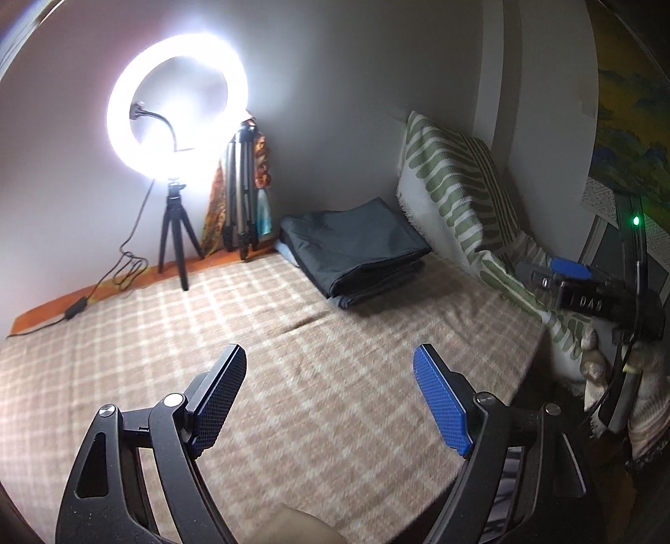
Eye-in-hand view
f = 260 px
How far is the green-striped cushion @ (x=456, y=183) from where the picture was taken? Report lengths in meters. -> 0.655
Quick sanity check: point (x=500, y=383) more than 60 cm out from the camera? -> nope
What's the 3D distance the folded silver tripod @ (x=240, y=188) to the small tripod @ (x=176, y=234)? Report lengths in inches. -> 6.4
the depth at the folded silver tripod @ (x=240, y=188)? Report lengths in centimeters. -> 48.8
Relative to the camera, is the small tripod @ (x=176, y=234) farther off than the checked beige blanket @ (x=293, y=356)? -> yep
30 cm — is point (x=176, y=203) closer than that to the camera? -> nope
